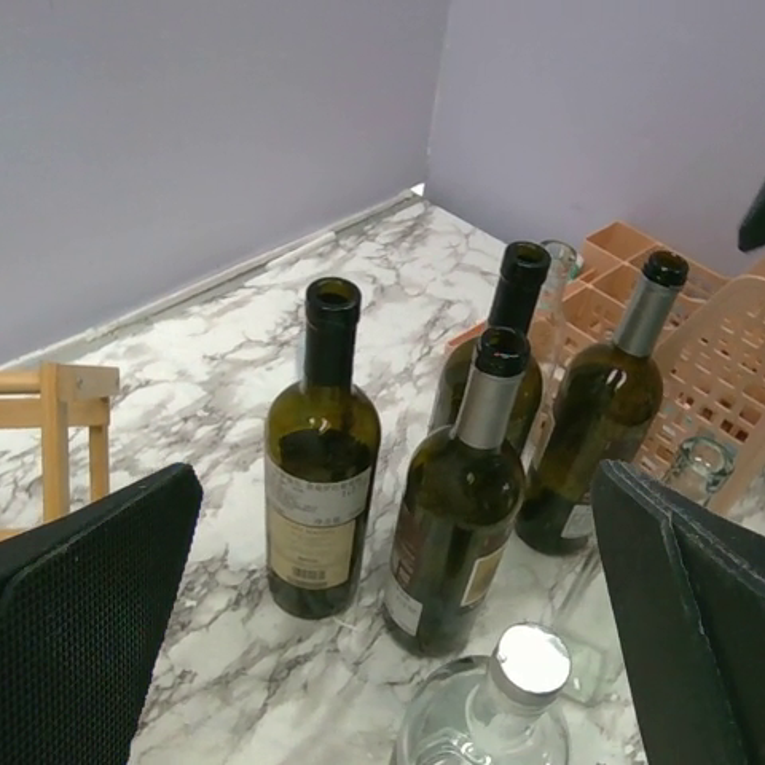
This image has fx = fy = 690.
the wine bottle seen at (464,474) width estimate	2.7 in.
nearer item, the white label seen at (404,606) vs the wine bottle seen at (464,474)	The wine bottle.
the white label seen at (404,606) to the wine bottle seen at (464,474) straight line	5.7 in.
